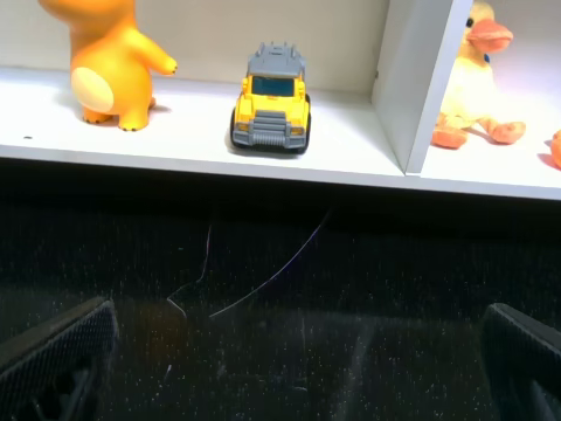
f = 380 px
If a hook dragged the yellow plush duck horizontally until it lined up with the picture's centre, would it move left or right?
left
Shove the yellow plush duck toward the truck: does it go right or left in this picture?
left
